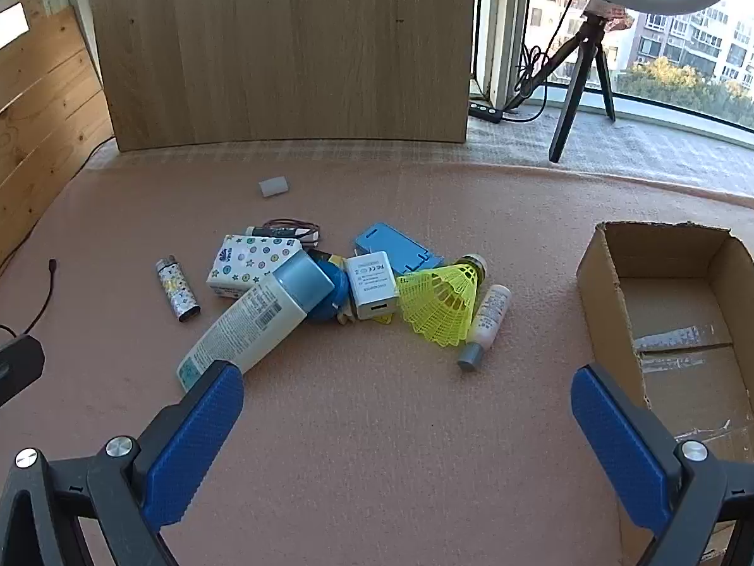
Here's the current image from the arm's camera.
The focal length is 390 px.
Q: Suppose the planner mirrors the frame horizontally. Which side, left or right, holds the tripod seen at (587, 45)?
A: left
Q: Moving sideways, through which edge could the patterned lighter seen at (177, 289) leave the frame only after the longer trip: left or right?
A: right
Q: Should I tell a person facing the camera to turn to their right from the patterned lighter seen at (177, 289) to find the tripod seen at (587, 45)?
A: no
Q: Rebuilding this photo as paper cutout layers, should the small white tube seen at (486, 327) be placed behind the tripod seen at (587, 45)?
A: no
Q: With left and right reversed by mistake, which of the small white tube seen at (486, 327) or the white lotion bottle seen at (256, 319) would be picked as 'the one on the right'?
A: the white lotion bottle
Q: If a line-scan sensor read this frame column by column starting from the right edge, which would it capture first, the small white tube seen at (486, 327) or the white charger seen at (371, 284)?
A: the small white tube
